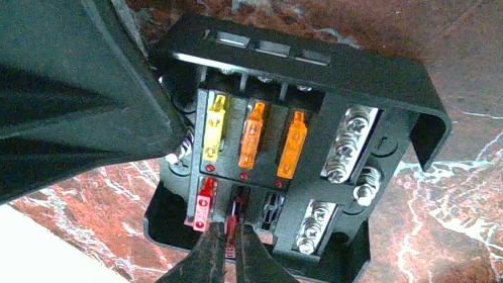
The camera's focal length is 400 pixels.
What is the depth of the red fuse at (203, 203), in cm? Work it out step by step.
Real size ≈ 2.1 cm
Edge pixels: (198, 231), (209, 178)
Size in pixels = √((209 − 198)² + (231 − 178)²) = 54 px
Distance from the camera = focal length × real size / size in pixels = 400 × 2.1 / 54 = 15.6 cm
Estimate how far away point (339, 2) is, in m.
0.121
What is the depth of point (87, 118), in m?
0.102
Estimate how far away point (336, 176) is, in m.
0.133
